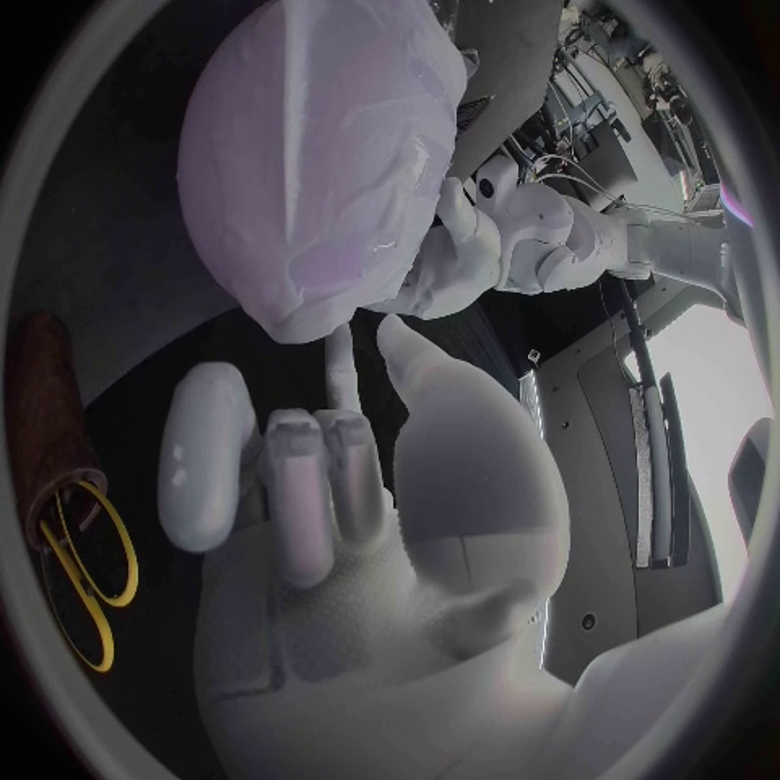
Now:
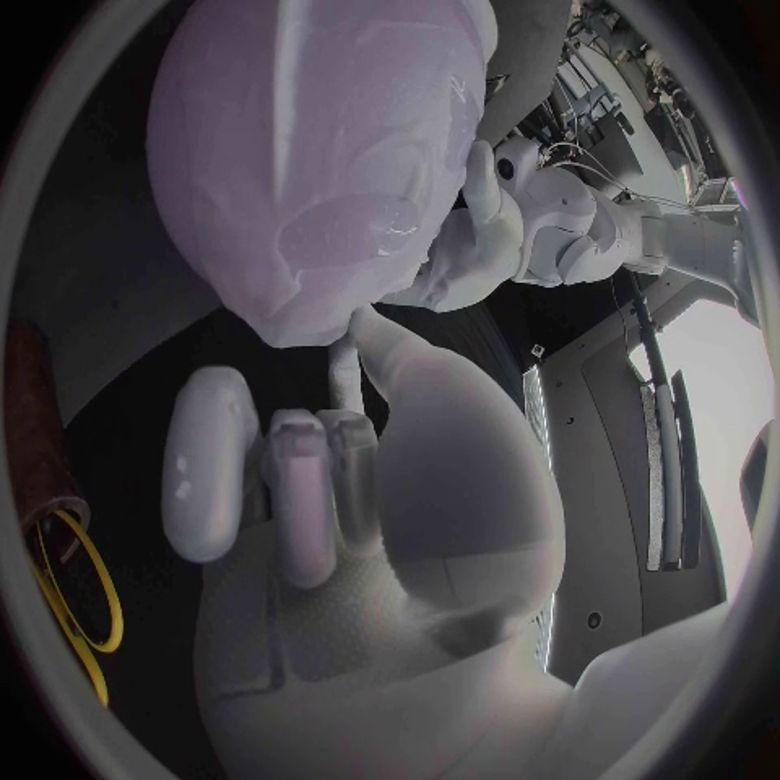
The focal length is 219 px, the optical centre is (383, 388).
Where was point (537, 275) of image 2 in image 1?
[518, 284]
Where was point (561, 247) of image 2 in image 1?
[539, 258]
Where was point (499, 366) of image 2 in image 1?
[497, 371]
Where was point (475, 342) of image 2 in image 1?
[471, 346]
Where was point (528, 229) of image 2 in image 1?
[507, 243]
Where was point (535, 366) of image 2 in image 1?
[531, 371]
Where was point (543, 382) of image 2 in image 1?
[539, 387]
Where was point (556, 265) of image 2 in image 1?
[536, 274]
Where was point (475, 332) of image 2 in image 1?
[471, 337]
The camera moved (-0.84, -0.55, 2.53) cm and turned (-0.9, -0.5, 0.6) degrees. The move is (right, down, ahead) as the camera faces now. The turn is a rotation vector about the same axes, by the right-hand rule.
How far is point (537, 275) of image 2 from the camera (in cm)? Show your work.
Same point in image 1: (518, 284)
Lens distortion: too large to triangulate
Estimated depth: about 21.0 cm
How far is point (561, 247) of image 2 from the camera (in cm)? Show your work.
Same point in image 1: (539, 258)
Lens distortion: too large to triangulate
Estimated depth: about 17.0 cm
